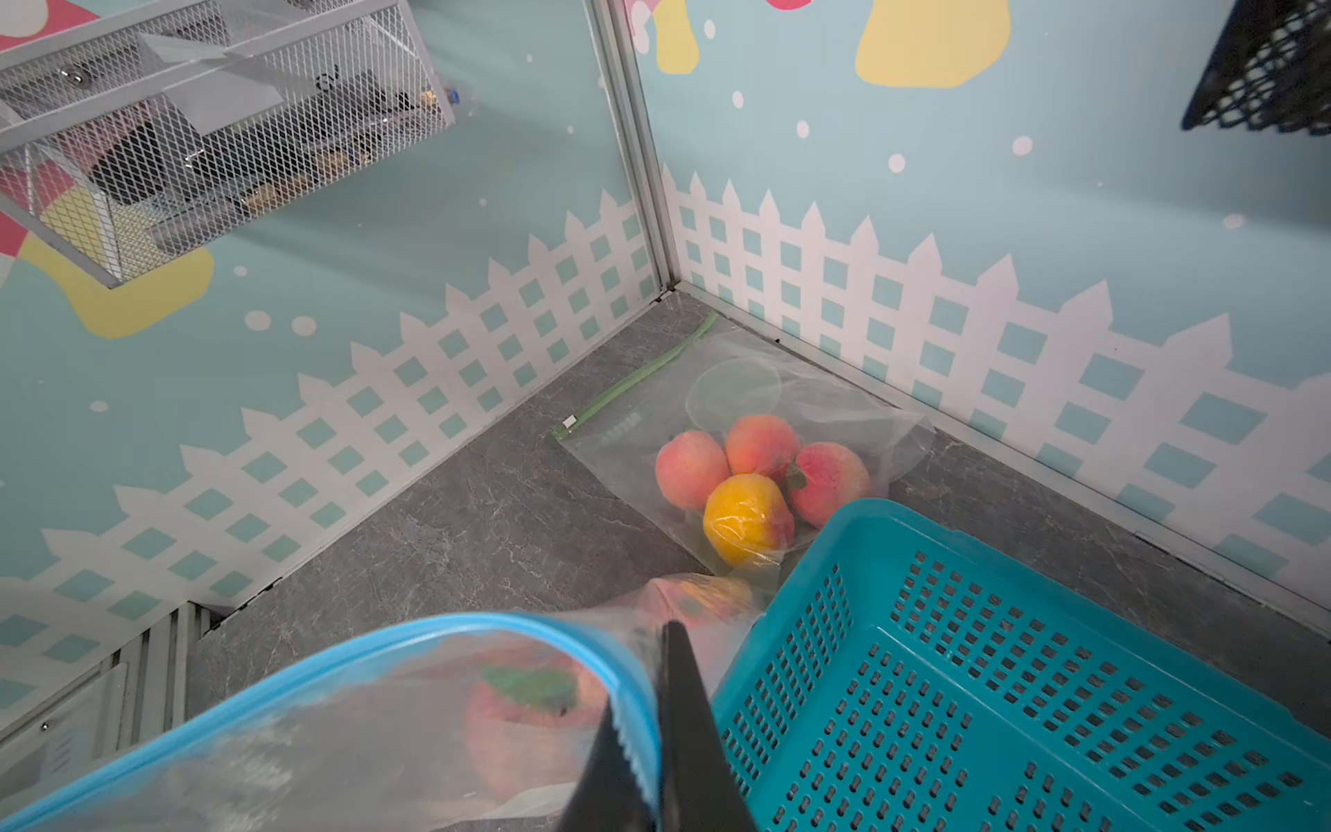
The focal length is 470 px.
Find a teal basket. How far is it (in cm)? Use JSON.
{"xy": [936, 695], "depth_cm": 32.6}
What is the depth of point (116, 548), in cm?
47.5
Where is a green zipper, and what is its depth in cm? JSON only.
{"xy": [645, 371], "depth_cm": 59.5}
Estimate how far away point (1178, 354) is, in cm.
32.1
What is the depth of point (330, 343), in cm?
51.4
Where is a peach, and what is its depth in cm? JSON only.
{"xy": [829, 475], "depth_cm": 38.5}
